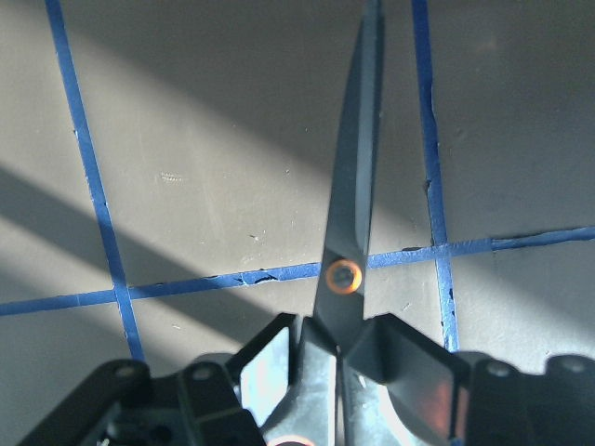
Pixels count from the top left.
the surface at column 186, row 421 → the dark blades at column 352, row 214 length (cm): 7
the dark blades at column 352, row 214 z distance from camera (cm): 13
3D distance between the surface at column 425, row 373 and the surface at column 89, row 162 (cm): 28
distance camera to the surface at column 218, row 215 (cm): 31
the surface at column 542, row 46 depth value (cm): 28
